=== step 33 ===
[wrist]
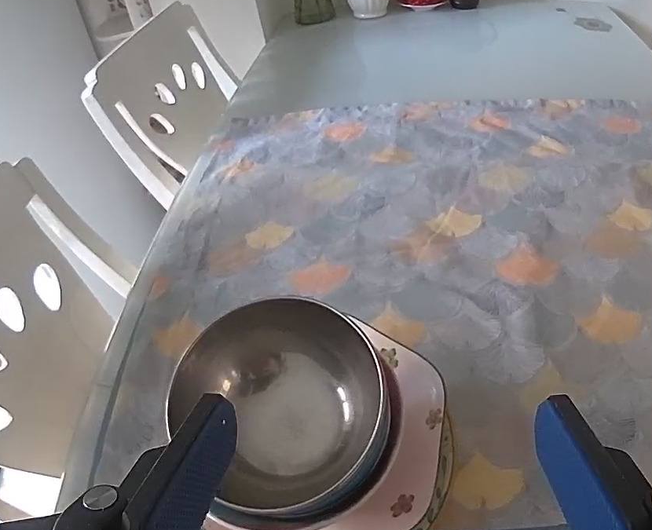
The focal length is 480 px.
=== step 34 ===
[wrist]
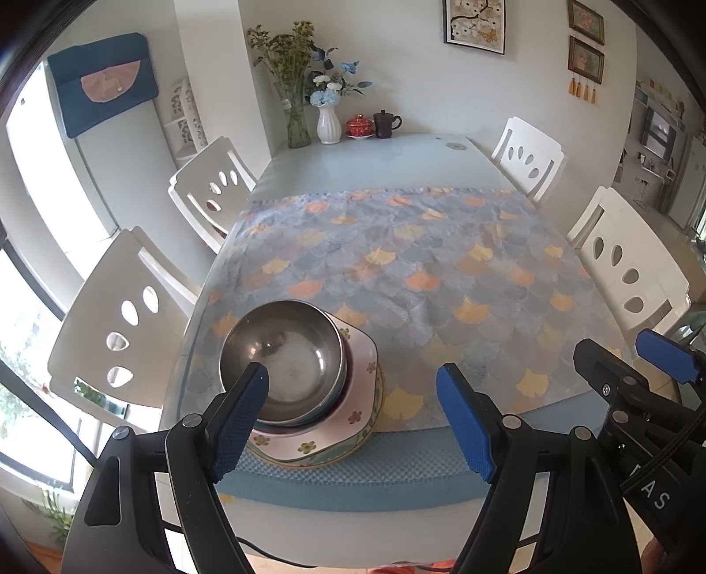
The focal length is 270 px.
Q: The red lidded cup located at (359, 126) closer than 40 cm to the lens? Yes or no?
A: no
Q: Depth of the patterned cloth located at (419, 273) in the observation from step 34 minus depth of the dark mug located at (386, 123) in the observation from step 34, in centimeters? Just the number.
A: -44.9
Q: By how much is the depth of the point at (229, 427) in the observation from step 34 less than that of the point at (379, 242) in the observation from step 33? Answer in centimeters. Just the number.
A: 40.4
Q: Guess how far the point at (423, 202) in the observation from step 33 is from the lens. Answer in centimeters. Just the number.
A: 50.9
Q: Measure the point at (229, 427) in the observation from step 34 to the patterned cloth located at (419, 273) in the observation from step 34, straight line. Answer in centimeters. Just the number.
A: 41.7
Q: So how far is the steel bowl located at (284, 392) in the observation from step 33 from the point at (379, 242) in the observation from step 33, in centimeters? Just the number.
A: 24.3
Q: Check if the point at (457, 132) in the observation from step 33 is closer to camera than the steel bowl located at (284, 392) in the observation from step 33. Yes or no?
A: no
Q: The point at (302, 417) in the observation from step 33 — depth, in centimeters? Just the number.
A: 26.6
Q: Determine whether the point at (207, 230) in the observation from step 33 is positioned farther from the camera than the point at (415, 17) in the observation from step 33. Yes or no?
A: no
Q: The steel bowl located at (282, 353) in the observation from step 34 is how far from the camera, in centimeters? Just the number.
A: 26.4
